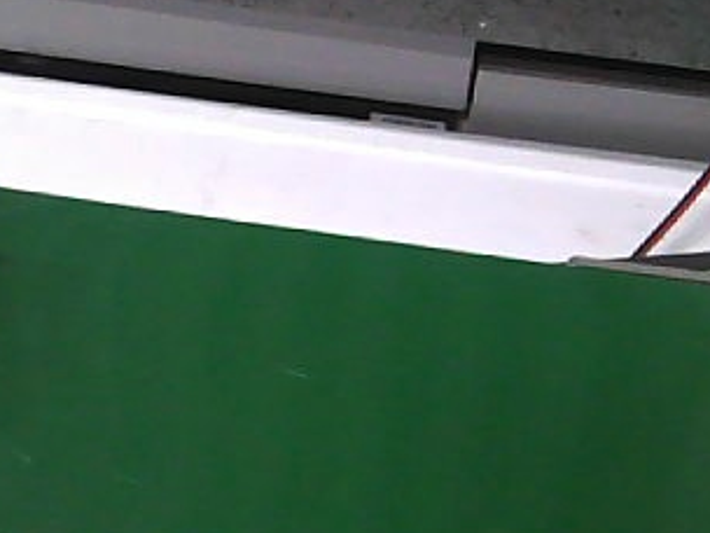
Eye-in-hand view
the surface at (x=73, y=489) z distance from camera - 0.31m
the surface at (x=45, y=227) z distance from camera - 0.39m
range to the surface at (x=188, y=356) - 0.35m
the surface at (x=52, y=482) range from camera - 0.31m
